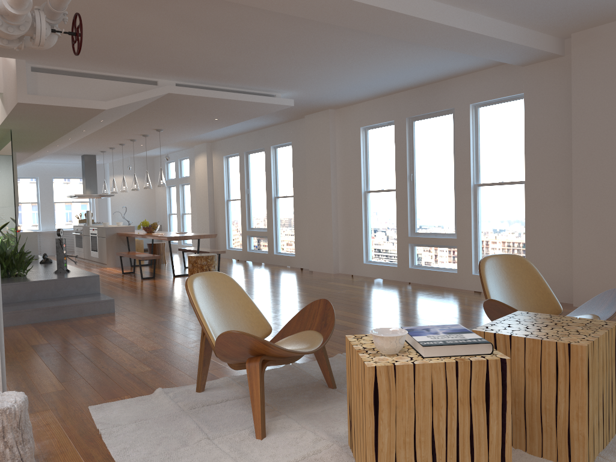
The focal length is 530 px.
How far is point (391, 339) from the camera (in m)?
2.107
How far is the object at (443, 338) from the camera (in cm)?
221.6
